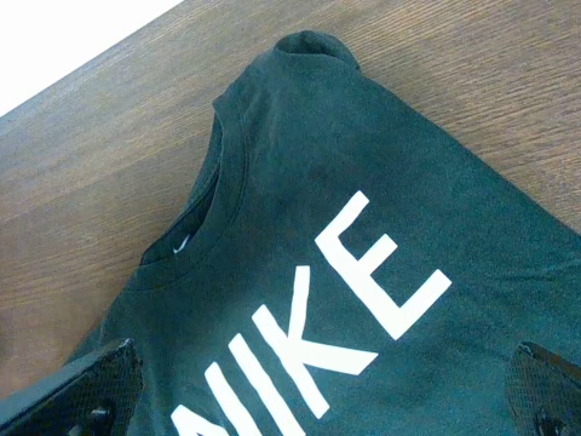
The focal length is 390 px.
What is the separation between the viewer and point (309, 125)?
283mm

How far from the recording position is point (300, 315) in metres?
0.27

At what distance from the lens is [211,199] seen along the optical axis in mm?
329

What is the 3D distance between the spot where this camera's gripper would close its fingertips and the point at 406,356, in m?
0.15

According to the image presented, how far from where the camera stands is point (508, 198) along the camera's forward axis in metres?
0.21

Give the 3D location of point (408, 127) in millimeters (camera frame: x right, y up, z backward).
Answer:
(77, 59, -249)

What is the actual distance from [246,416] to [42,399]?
0.24m

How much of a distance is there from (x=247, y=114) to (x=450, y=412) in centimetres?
25.3

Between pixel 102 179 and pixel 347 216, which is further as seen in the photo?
pixel 102 179

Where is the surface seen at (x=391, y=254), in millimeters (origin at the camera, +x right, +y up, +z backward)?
(64, -23, -245)

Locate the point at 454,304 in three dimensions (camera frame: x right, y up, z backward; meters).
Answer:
(0.095, -0.050, -0.219)

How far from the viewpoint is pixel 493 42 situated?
23.4cm

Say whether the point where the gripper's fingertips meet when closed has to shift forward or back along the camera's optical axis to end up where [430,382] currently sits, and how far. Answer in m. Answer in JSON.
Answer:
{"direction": "forward", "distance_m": 0.125}

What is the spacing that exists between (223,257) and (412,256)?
15.0cm

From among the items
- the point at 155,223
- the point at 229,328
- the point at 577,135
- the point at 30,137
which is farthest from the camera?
the point at 30,137

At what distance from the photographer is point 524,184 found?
8.38 inches

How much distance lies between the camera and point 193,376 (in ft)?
1.03

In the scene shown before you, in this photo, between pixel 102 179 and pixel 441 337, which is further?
pixel 102 179

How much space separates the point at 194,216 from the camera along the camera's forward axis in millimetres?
337

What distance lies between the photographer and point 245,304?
0.976ft

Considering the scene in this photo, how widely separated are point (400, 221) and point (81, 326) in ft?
1.08

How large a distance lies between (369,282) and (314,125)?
11.7 cm

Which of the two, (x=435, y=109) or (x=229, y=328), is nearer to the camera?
(x=435, y=109)

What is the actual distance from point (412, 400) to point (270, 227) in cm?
14.9

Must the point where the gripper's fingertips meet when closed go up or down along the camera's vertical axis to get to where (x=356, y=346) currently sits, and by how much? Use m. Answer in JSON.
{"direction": "down", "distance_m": 0.047}

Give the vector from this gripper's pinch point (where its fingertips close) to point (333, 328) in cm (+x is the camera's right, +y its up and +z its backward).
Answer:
(2.1, -3.8, -16.2)

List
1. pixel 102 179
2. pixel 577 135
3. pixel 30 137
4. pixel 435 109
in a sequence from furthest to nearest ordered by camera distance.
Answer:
pixel 30 137 > pixel 102 179 > pixel 435 109 > pixel 577 135
